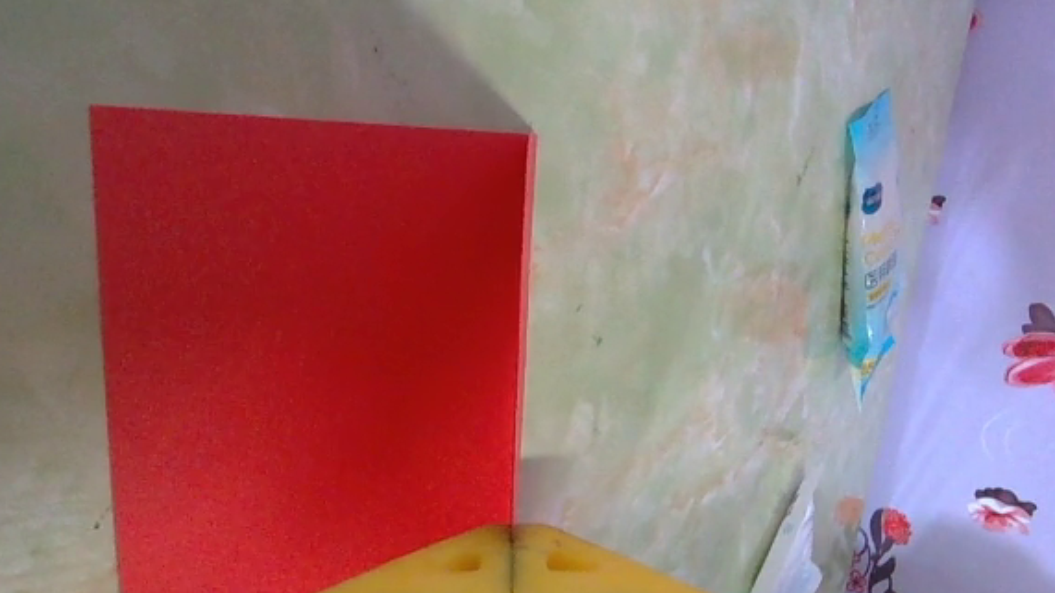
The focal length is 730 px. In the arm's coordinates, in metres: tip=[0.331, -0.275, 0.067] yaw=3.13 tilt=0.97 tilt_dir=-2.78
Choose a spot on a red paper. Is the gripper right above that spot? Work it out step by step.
Red paper: at (313, 281)
Spot straight below the gripper: (284, 428)
Gap right in the picture ~ 0.007 m
Gap up in the picture ~ 0.024 m
Picture right, in the arm's axes = (cos(yaw), sin(yaw)) = (cos(3.13), sin(3.13)) = (-1.000, 0.012)
Picture up, in the arm's axes = (-sin(yaw), cos(yaw)) = (-0.012, -1.000)
Move = gap right * picture right + gap up * picture up = 0.007 * (-1.000, 0.012) + 0.024 * (-0.012, -1.000) = (-0.007, -0.024) m
Target = tip + move = (0.331, -0.275) + (-0.007, -0.024) = (0.324, -0.299) m
Distance to move = sqrt((-0.007)**2 + (-0.024)**2) = 0.025 m
Lined up (within 0.02 m)? 0.025 >= 0.02, so no
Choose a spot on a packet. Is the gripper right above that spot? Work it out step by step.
Packet: at (871, 148)
Spot straight below the gripper: (284, 428)
Gap right in the picture ~ 0.377 m
Gap up in the picture ~ 0.045 m
Picture right, in the arm's axes = (cos(yaw), sin(yaw)) = (cos(3.13), sin(3.13)) = (-1.000, 0.012)
Picture up, in the arm's axes = (-sin(yaw), cos(yaw)) = (-0.012, -1.000)
Move = gap right * picture right + gap up * picture up = 0.377 * (-1.000, 0.012) + 0.045 * (-0.012, -1.000) = (-0.378, -0.040) m
Target = tip + move = (0.331, -0.275) + (-0.378, -0.040) = (-0.047, -0.315) m
Distance to move = sqrt((-0.378)**2 + (-0.040)**2) = 0.380 m
Lined up (within 0.02 m)? 0.380 >= 0.02, so no
